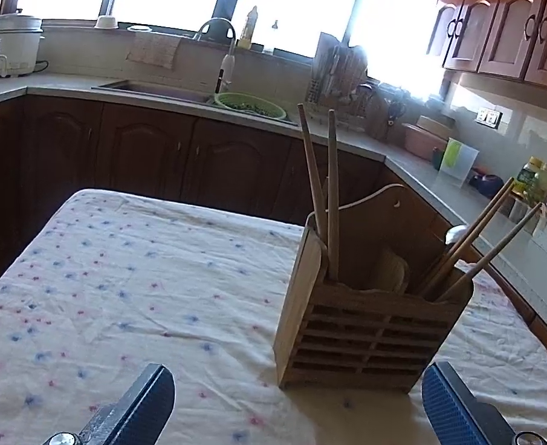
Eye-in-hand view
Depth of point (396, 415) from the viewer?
11.8 inches

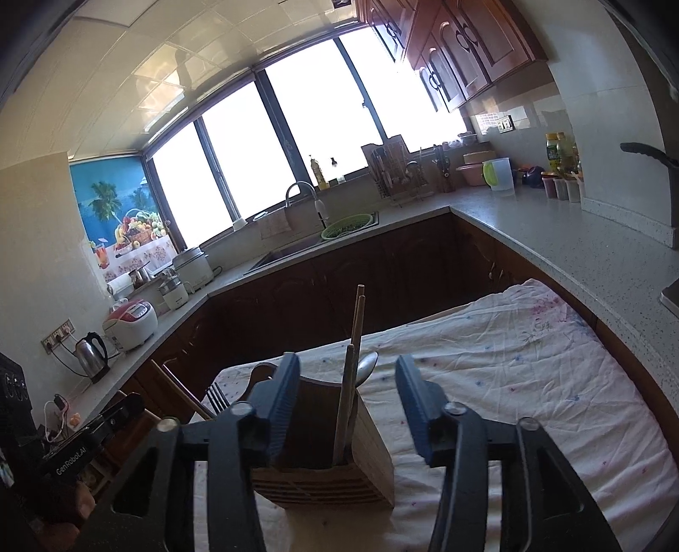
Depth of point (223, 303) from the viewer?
56.2 inches

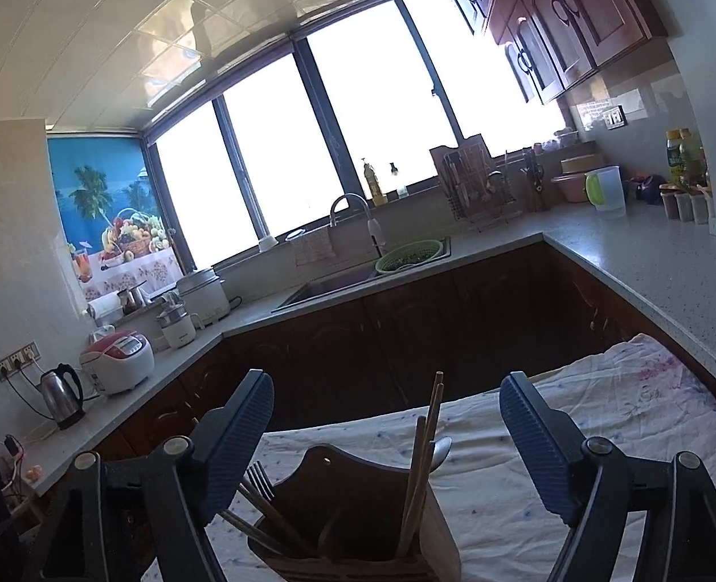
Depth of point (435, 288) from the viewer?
48.7 inches

